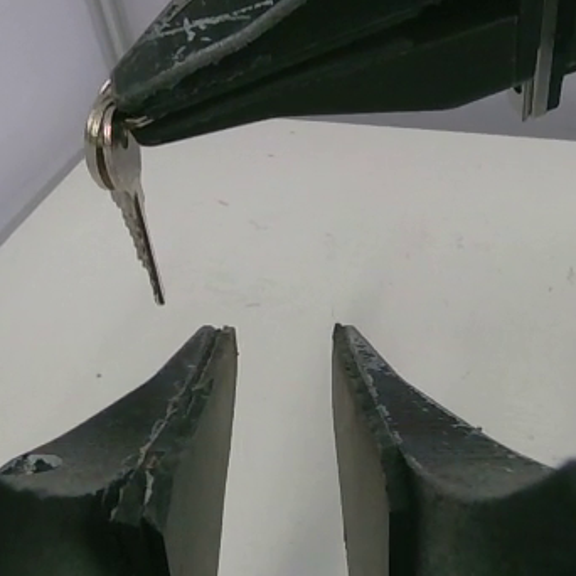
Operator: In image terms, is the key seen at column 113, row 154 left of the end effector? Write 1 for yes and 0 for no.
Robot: 1
